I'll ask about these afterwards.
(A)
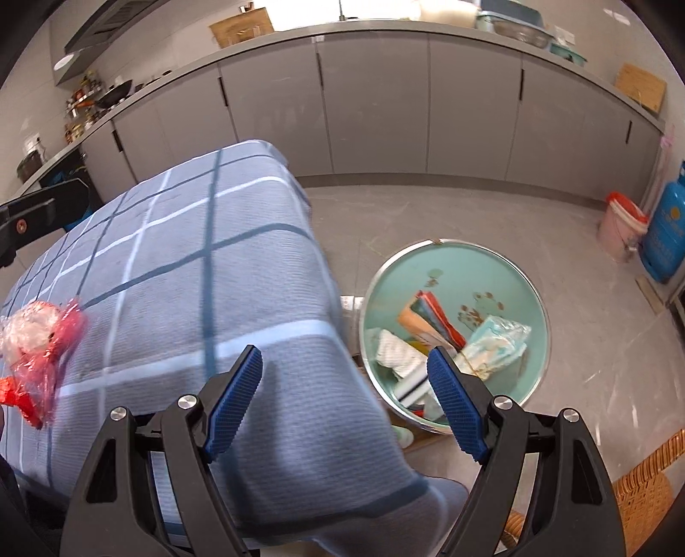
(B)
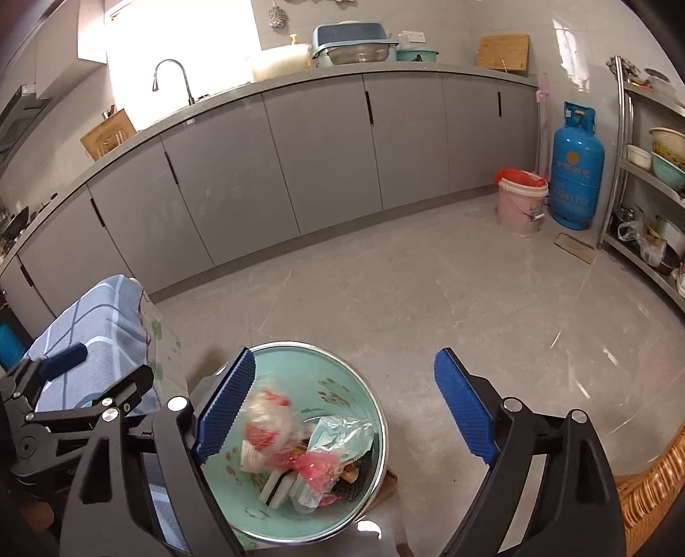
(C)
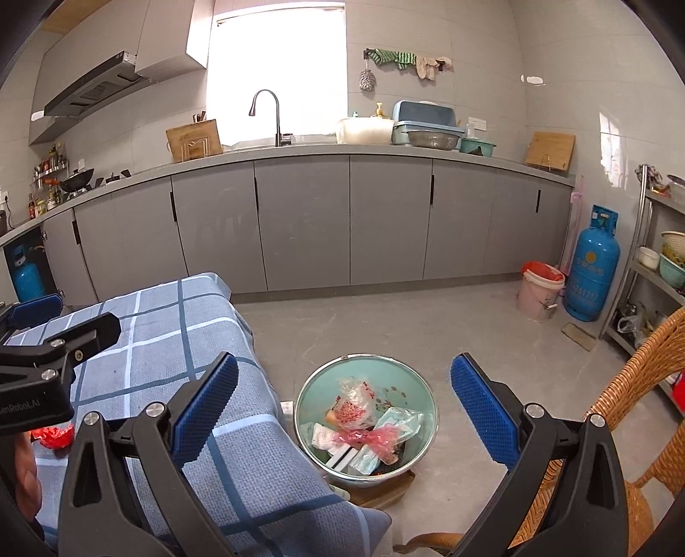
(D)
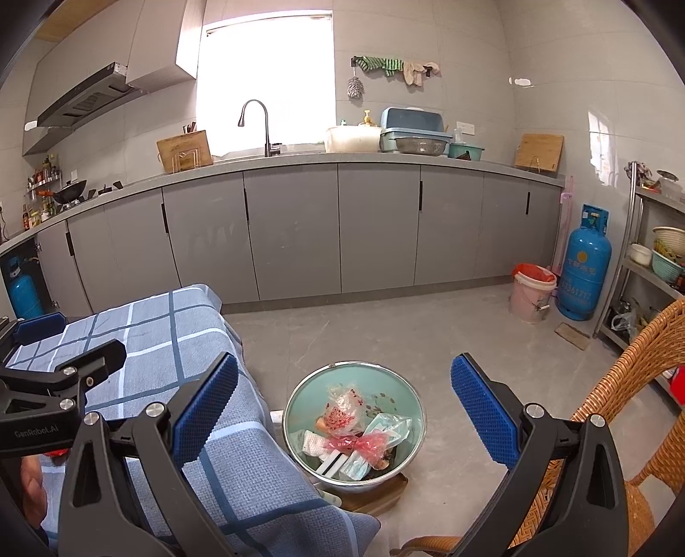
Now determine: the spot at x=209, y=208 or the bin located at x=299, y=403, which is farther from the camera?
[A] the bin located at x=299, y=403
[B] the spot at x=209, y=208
B

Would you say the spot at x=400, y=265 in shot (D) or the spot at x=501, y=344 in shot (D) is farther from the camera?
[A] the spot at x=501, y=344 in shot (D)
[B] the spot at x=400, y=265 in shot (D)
B

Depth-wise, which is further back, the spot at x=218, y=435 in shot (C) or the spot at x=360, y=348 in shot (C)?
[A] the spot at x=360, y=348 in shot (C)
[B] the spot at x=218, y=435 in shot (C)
A

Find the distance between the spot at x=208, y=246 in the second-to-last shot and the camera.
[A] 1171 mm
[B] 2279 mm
A

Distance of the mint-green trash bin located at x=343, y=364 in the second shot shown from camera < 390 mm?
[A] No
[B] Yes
B

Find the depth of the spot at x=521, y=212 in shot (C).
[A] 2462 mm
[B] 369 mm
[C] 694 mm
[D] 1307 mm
D

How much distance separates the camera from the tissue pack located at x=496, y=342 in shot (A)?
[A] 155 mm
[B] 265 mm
B

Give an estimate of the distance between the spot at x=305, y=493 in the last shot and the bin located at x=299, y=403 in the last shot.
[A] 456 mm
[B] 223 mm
B

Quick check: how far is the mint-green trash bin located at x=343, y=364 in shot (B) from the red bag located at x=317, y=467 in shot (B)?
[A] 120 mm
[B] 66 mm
A

